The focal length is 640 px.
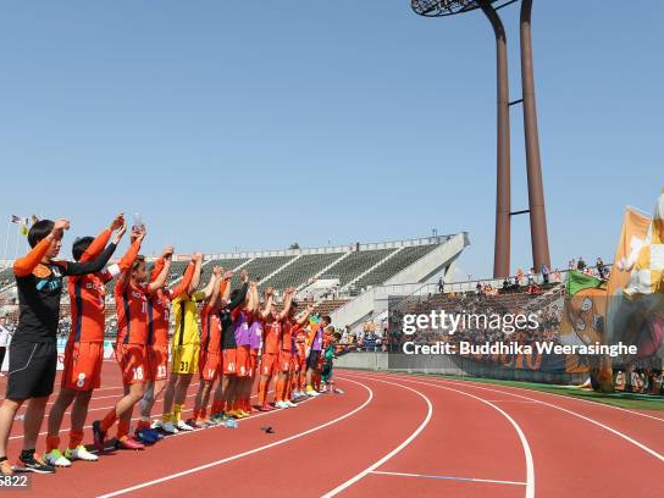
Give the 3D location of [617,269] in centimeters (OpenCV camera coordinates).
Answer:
(763, 54, 1735)

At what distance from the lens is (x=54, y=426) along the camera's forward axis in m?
5.39

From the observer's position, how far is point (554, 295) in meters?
24.2

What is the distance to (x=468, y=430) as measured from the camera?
9316 mm

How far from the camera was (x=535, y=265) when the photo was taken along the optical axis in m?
33.5

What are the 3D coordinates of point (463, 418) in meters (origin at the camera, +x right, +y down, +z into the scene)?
(2.23, 2.87, 10.95)

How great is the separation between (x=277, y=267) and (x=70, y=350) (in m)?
52.3

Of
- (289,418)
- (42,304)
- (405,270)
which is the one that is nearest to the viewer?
(42,304)

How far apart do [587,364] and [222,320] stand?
1488 cm

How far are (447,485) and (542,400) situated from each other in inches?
423

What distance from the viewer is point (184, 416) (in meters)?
9.85

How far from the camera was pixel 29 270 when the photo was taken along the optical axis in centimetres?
467

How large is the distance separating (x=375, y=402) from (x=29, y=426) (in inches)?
371

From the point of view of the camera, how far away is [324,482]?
5343 mm

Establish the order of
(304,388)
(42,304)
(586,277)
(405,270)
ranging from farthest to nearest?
(405,270), (586,277), (304,388), (42,304)

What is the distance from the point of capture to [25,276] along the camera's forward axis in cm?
477

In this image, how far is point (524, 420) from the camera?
1093 centimetres

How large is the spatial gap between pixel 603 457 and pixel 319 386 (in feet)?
31.0

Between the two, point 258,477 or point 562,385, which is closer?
point 258,477

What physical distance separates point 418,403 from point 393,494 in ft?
28.5

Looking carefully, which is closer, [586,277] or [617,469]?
[617,469]

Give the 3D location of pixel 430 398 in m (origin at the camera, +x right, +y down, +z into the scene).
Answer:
(2.28, 3.47, 14.93)
